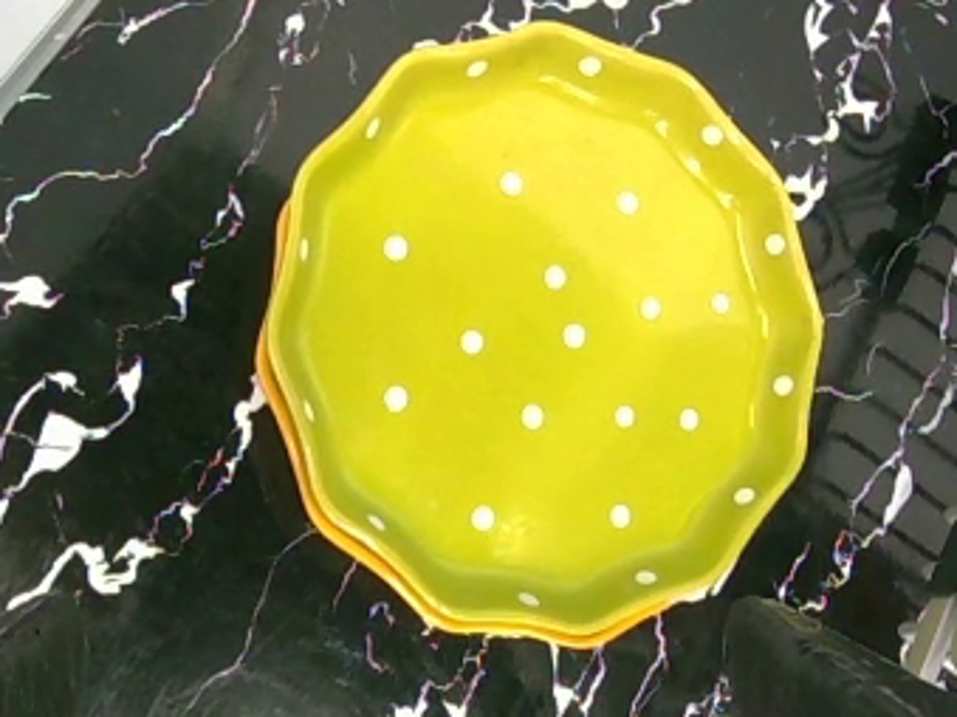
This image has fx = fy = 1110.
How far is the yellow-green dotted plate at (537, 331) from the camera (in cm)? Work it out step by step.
True span ~ 19.8 cm
Edge pixels: (495, 636), (588, 34)
Apparent span = sqrt((588 - 495)**2 + (636 - 34)**2) = 609 px
Distance = focal length * true span / apparent span = 1110 * 19.8 / 609 = 36.1 cm
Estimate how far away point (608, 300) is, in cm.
37.5
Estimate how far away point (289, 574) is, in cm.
36.2
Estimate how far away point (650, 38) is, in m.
0.42
